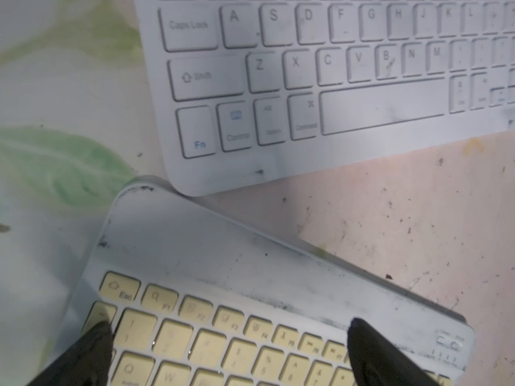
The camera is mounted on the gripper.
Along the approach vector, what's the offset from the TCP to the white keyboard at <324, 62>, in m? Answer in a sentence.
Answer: The white keyboard at <324, 62> lies ahead of the gripper tips, along the gripper axis, by 0.060 meters.
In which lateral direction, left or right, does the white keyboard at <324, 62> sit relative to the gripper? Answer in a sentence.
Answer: With the gripper as reference, the white keyboard at <324, 62> sits to the right.
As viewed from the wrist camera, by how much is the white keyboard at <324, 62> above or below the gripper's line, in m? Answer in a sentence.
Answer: The TCP, moving up or down in the tool frame to center on the white keyboard at <324, 62>, needs to go 0.086 meters up.
